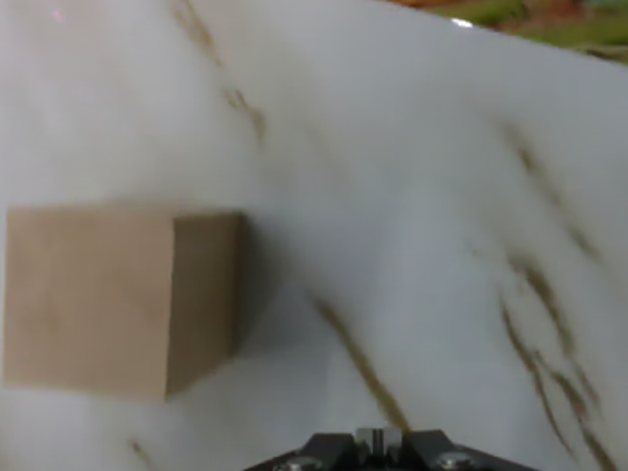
How far back from the lens is the point at 407,152? Roughly is fine.
Answer: Somewhere near 30 cm.
If you stretched a string from the point at 241,295 straight to the point at 25,298, how long would it be? Roughly is fine.
Answer: Looks like 8 cm.
Camera distance of the point at 277,288? Roughly is fine.
Answer: 32 cm or so.
Which one is closer to the lens, the point at 25,298 or the point at 241,295, in this image?
Answer: the point at 25,298
Please tell me the depth of the point at 218,11 as seen from the camera. Roughly is fine.
Answer: Looks like 32 cm.
From this vantage point, how far off is the point at 157,405? Roughly is fine.
Answer: 33 cm, roughly.
What distance is the point at 170,134 from the camera at? Roughly is fine.
Answer: 33 cm.
